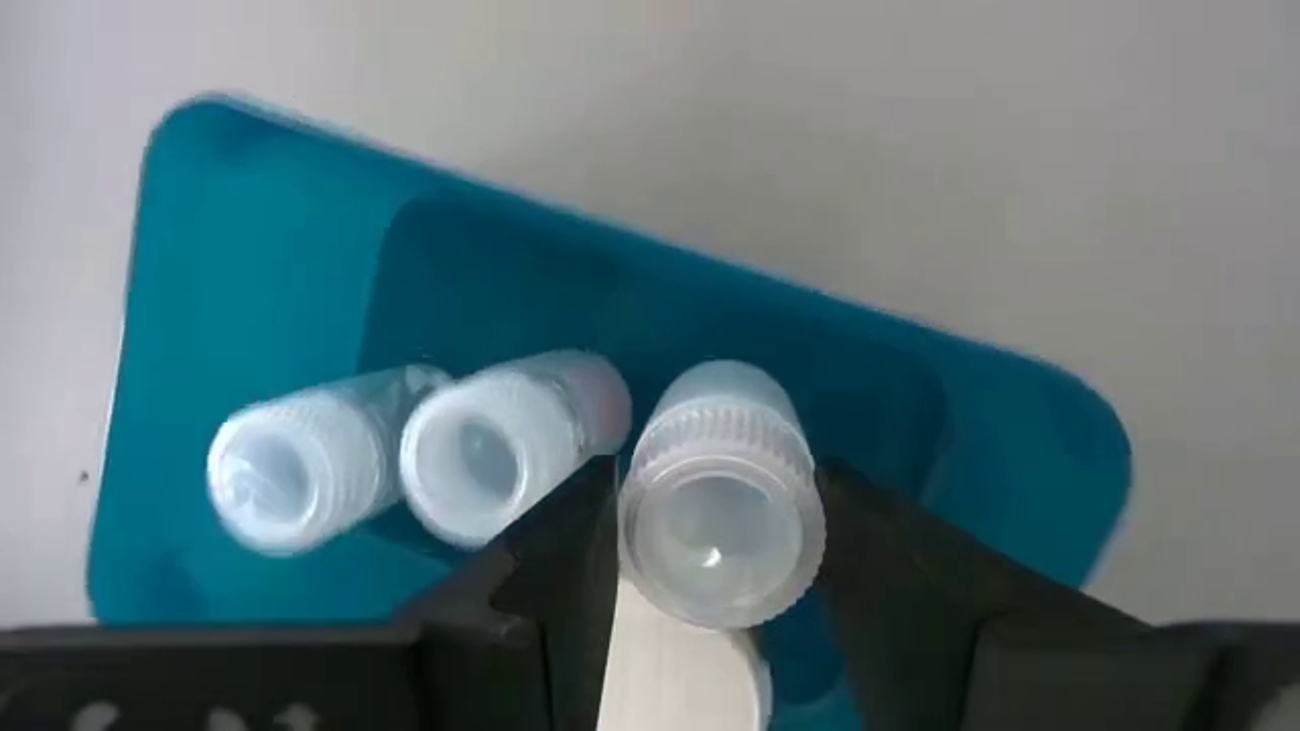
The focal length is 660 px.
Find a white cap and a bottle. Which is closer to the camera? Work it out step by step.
White cap: at (720, 504), depth ≈ 9.3 cm
Bottle: at (305, 447), depth ≈ 13.5 cm
Compare the depths: 9.3 < 13.5
Answer: white cap
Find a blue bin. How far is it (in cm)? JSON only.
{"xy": [336, 262], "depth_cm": 17.7}
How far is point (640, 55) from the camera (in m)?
0.169
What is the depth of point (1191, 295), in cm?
15.1
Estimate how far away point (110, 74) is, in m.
0.202
